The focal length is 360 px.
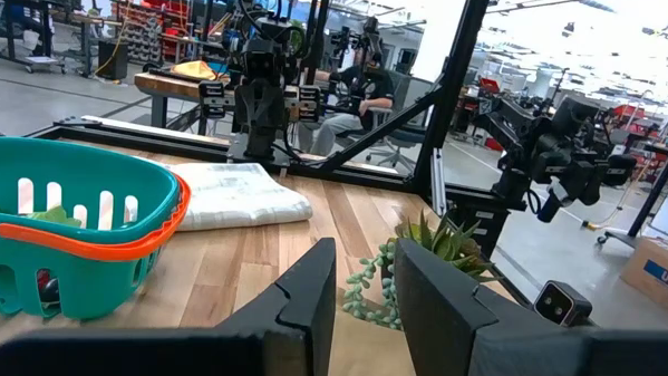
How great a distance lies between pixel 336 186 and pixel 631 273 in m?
3.314

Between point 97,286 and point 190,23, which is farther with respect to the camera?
point 190,23

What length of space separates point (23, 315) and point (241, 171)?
1.259 feet

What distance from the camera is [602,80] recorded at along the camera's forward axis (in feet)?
14.946

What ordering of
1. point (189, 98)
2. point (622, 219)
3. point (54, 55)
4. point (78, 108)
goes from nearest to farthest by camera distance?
1. point (189, 98)
2. point (78, 108)
3. point (622, 219)
4. point (54, 55)

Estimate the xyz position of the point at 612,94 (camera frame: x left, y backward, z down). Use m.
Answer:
(-3.557, -4.538, -1.195)

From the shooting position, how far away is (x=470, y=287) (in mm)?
74

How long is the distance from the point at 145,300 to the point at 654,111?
19.159 feet

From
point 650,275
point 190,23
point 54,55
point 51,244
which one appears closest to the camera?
point 51,244

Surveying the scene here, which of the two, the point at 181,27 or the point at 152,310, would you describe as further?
the point at 181,27

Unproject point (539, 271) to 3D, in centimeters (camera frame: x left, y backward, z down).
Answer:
(-155.8, -269.4, 63.6)

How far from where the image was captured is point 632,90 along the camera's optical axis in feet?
14.665

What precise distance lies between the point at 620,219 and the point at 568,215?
0.537m

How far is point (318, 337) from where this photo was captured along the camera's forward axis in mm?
67

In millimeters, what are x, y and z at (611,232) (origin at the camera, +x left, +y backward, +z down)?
(-2763, -3517, 444)

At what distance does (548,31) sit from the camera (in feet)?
14.964

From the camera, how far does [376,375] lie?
0.305m

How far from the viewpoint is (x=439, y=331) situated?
7.2cm

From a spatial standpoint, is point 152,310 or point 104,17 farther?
point 104,17

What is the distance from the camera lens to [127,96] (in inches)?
185.79

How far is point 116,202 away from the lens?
0.388m

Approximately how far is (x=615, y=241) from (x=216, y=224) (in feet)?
14.671

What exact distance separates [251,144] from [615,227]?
4.386m
